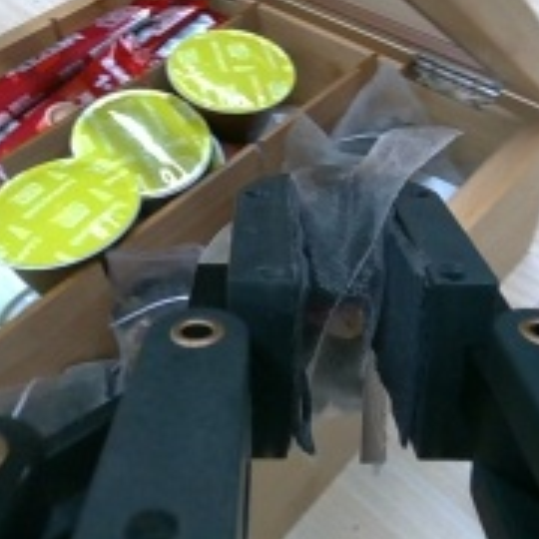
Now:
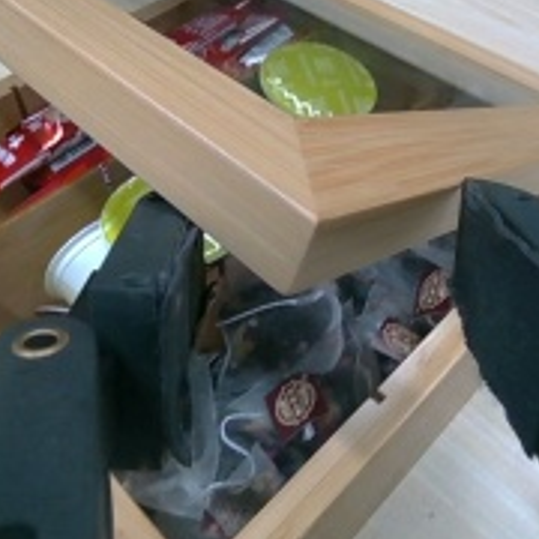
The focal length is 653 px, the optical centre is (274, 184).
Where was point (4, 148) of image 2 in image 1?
out of view
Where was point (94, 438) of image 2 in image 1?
on the gripper
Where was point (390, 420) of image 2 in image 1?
hidden
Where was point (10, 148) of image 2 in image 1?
out of view
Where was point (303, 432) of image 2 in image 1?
hidden
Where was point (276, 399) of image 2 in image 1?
hidden
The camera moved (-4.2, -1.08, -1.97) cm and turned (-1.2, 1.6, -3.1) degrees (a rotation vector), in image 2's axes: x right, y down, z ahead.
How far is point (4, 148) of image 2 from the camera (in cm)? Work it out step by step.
Match in image 1: out of view, so can't triangulate
Depth: about 26.0 cm
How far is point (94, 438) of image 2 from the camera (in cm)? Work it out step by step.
Match in image 1: it moves with the camera, so can't triangulate
Depth: about 5.3 cm
